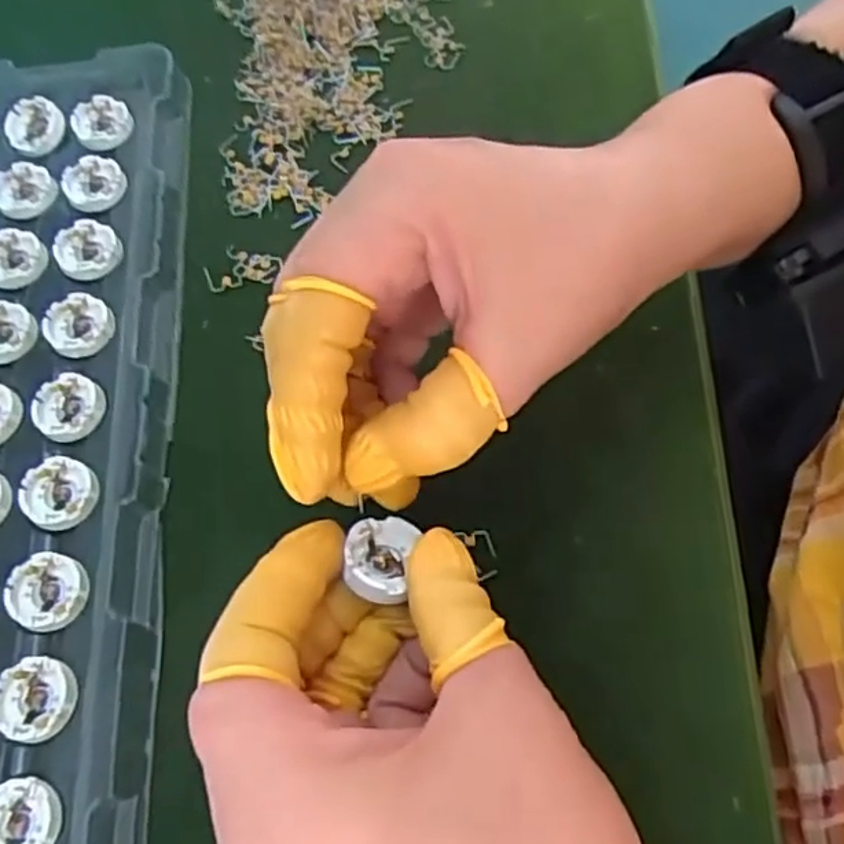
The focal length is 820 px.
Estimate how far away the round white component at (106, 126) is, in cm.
32.9
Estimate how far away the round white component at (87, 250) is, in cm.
30.2
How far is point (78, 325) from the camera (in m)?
0.29
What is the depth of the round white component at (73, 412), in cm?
27.5
